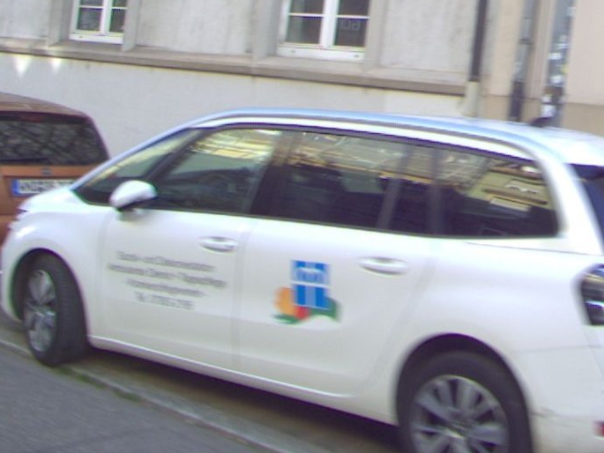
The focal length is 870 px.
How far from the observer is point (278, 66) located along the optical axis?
9.63 meters

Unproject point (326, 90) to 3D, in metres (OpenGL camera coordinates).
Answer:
(0.27, 1.39, -9.26)

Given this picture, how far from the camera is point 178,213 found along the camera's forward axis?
5037mm

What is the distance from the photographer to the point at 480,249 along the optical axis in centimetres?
389

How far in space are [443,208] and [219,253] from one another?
4.29 ft

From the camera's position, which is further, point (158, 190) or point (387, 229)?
point (158, 190)

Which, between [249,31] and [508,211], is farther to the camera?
[249,31]

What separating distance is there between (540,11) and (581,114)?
1032 mm

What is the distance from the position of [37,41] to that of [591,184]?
10.6 m

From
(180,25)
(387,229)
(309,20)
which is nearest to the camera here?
(387,229)

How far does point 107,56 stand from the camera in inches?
456

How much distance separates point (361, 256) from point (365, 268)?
0.24 ft

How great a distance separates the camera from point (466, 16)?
26.5 feet

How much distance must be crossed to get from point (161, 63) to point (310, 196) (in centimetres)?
679

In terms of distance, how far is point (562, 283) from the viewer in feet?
12.1

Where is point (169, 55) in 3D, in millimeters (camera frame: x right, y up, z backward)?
(-1545, 1983, -10894)

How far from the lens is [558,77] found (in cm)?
695

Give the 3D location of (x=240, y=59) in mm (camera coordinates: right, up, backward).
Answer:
(-667, 1826, -10097)

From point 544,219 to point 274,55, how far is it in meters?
6.44

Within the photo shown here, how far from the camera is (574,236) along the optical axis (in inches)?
146

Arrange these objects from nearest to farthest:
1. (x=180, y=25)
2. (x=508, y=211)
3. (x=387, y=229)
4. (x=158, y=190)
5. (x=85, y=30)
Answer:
1. (x=508, y=211)
2. (x=387, y=229)
3. (x=158, y=190)
4. (x=180, y=25)
5. (x=85, y=30)

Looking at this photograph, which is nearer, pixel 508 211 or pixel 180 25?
pixel 508 211

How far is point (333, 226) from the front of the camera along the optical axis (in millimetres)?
4357
